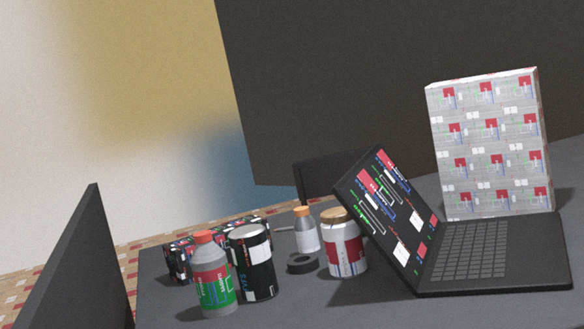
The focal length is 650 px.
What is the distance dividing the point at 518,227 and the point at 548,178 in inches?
4.97

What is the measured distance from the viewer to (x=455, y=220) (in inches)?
51.37

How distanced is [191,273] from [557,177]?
839 millimetres

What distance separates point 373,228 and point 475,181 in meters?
0.360

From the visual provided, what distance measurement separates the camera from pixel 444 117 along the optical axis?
126.1 cm

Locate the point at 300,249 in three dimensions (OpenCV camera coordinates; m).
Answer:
(0.017, 0.166, 1.263)

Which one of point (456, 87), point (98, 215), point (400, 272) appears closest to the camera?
point (400, 272)

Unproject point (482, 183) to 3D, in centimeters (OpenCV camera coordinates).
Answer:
(37.2, 3.8, 126.1)

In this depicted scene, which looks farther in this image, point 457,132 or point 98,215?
point 98,215

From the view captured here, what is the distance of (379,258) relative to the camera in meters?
1.187

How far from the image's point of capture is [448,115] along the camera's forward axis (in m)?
1.257

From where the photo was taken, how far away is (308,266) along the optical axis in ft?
3.902

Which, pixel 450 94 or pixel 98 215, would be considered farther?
pixel 98 215

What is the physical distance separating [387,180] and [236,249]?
309 millimetres

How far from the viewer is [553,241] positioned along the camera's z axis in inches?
41.89

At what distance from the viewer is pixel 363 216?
1.000 m

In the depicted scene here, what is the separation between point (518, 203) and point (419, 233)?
233 millimetres

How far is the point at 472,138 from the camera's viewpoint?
124.7cm

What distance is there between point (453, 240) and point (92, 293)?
25.26 inches

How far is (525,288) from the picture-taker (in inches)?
36.41

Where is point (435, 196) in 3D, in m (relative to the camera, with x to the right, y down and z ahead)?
(0.338, 0.074, 1.518)

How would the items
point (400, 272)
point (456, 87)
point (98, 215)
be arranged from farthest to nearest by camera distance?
point (98, 215) > point (456, 87) > point (400, 272)

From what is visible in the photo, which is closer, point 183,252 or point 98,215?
point 183,252
